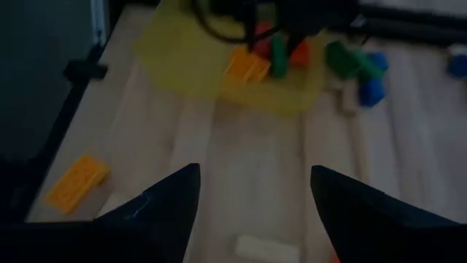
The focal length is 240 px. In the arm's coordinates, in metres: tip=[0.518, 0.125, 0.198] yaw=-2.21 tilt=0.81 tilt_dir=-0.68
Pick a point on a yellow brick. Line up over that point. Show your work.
Yellow brick: pixel (76, 183)
Spot straight below the gripper: (237, 219)
Offset right in the image: about -0.190 m
Offset up in the image: about 0.036 m
Image right, in the arm's axes = (cos(yaw), sin(yaw)) = (cos(-2.21), sin(-2.21)) = (-0.597, -0.803)
Image up, in the arm's axes = (-sin(yaw), cos(yaw)) = (0.803, -0.597)
Move = offset right * image right + offset up * image up = -0.190 * (-0.597, -0.803) + 0.036 * (0.803, -0.597) = (0.142, 0.131) m
New position = tip + move = (0.518, 0.125) + (0.142, 0.131) = (0.660, 0.256) m
Length of the move = sqrt(0.142^2 + 0.131^2) = 0.193 m
Lined up before moving (within 0.02 m)? 0.193 >= 0.02, so no
